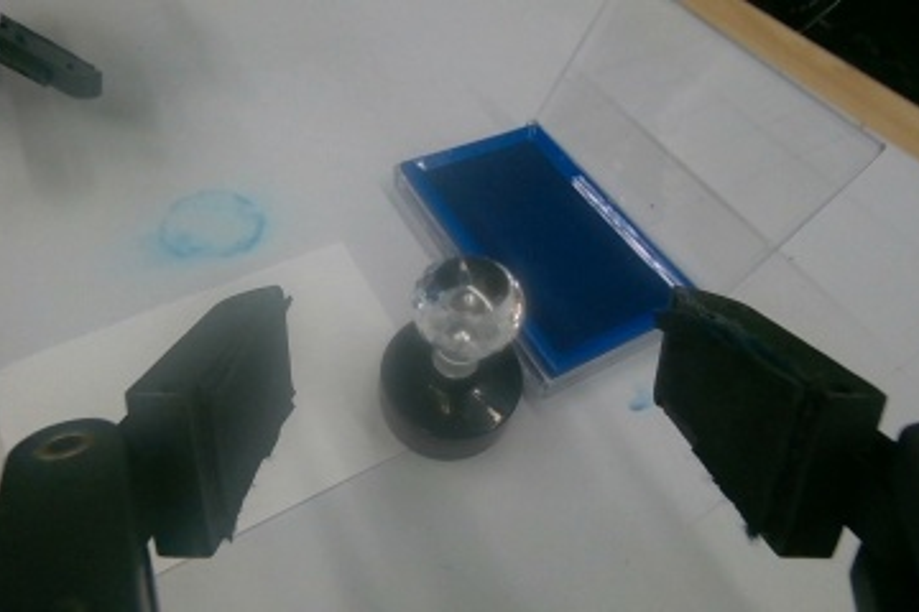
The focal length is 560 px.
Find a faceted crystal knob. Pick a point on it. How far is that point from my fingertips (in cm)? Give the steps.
Where the fingertips would meet: at (474, 338), depth ~ 11.2 cm
Faceted crystal knob: at (465, 294), depth ~ 16.4 cm
Ahead = object depth - fingertip depth = 16.4 - 11.2 = 5.2 cm
Right of the fingertips ~ 0.2 cm
Down from the fingertips ~ -1.0 cm
Distance = sqrt(ahead**2 + right**2 + down**2) = sqrt(5.2**2 + 0.2**2 + (-1.0)**2) = 5.3 cm
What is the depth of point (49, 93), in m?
0.31
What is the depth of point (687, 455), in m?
0.22
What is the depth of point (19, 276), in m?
0.24
